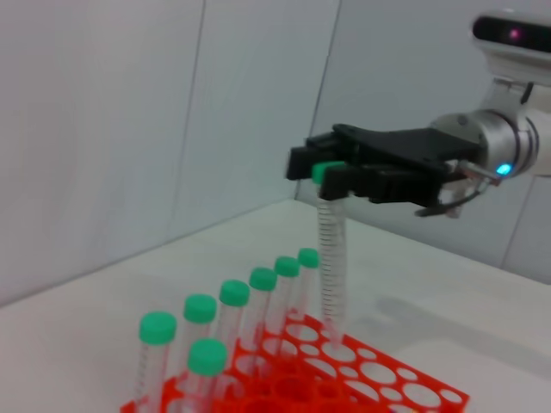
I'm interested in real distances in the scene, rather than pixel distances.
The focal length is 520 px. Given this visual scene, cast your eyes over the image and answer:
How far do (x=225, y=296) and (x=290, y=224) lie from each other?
52.7 centimetres

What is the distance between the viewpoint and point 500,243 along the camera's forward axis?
0.92m

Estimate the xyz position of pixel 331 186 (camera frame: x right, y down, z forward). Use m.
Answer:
(0.041, -0.015, 0.352)

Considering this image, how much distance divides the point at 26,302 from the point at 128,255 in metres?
0.15

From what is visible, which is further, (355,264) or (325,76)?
(325,76)

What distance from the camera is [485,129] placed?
0.41 m

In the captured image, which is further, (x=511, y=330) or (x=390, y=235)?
(x=390, y=235)

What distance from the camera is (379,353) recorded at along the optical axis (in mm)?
453

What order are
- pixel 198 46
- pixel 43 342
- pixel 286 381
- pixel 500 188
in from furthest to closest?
pixel 500 188, pixel 198 46, pixel 43 342, pixel 286 381

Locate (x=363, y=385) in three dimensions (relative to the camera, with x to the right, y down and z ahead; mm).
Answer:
(74, 139, 415)

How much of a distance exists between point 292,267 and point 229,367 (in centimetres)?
9.2

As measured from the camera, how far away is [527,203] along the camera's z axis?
896 millimetres

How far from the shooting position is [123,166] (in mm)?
580

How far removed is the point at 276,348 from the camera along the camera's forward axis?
43.3 cm

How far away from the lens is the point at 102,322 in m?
0.50

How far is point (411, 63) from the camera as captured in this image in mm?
921

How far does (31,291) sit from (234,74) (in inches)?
14.88

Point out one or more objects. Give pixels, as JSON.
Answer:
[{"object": "tube", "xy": [331, 268]}]
